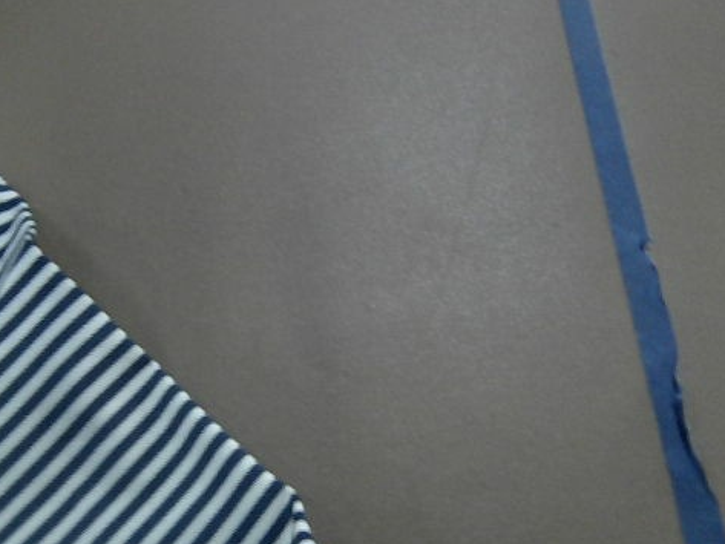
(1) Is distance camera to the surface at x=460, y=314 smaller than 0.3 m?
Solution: yes
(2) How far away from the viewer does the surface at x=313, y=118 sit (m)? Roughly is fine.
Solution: 0.23
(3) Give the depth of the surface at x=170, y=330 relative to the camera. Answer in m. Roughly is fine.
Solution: 0.20
